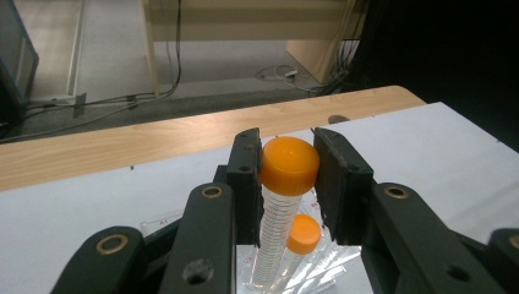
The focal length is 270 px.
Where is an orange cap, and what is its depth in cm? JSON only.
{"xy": [279, 180], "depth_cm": 9.6}
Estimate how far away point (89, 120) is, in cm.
134.4
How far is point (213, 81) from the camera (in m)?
1.791
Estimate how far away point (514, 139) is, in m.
0.863
